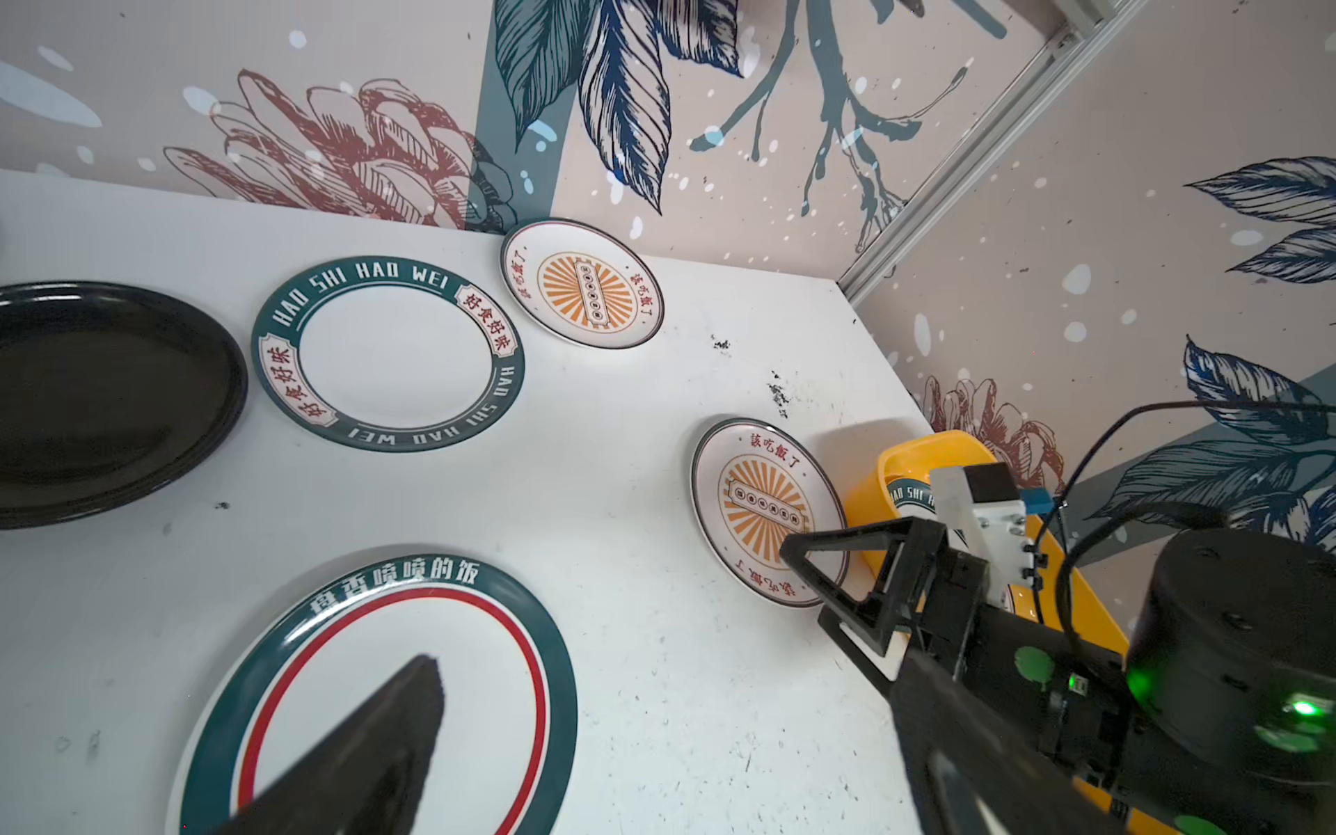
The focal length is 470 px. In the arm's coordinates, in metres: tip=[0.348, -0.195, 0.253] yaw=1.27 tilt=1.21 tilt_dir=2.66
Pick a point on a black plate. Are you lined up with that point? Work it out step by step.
Black plate: pixel (108, 404)
Spot straight below the gripper: (472, 779)
Gap right in the image ≈ -0.239 m
Gap up in the image ≈ 0.155 m
Image right, in the arm's axes = (cos(yaw), sin(yaw)) = (cos(1.27), sin(1.27)) = (0.296, 0.955)
Image up, in the arm's axes = (-sin(yaw), cos(yaw)) = (-0.955, 0.296)
Move = gap right × image right + gap up × image up = -0.239 × (0.296, 0.955) + 0.155 × (-0.955, 0.296) = (-0.219, -0.182) m
New position = tip + move = (0.348, -0.195) + (-0.219, -0.182) = (0.129, -0.377) m
Distance to move = √((-0.219)² + (-0.182)²) = 0.285 m
Lined up (within 0.02 m)? 0.285 ≥ 0.02, so no
